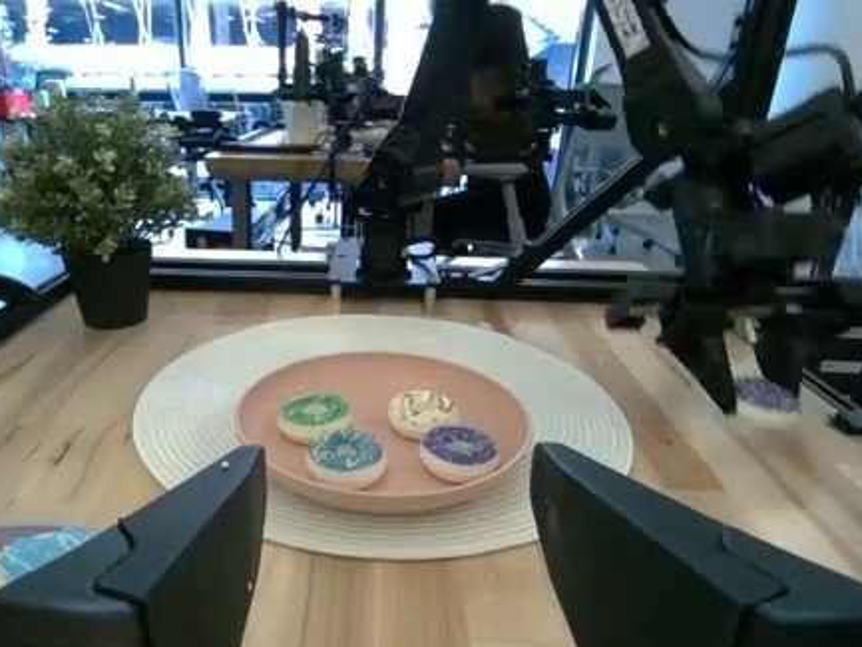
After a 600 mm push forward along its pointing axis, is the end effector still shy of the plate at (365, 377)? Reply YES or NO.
NO
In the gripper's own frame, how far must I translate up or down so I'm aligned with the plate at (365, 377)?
126 mm down
